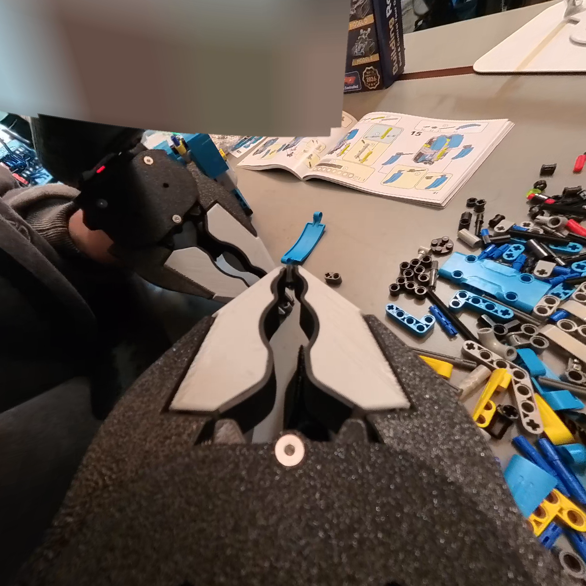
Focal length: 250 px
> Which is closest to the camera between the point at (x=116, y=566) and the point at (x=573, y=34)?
the point at (x=116, y=566)
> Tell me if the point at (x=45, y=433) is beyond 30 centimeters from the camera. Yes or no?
no
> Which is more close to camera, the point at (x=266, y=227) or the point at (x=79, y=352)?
the point at (x=79, y=352)
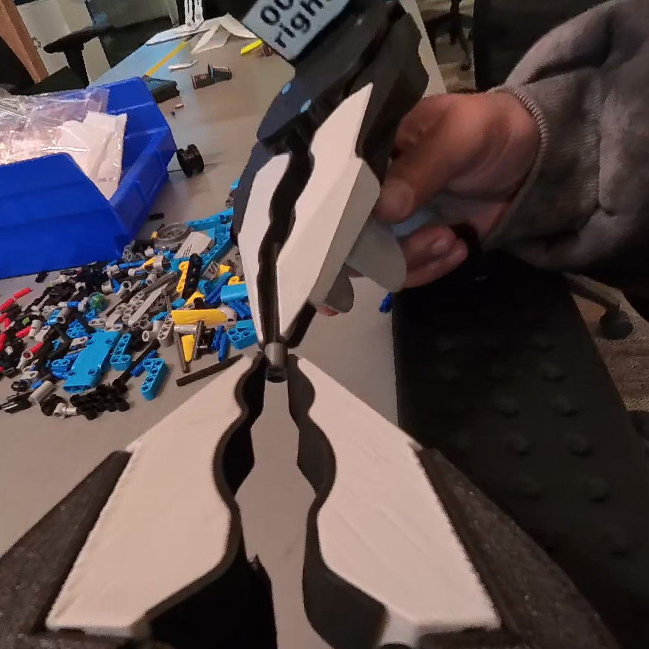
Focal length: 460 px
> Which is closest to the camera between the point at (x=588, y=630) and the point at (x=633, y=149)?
the point at (x=588, y=630)
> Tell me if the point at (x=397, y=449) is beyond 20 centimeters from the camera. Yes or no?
no
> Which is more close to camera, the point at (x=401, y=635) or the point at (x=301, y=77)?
the point at (x=401, y=635)
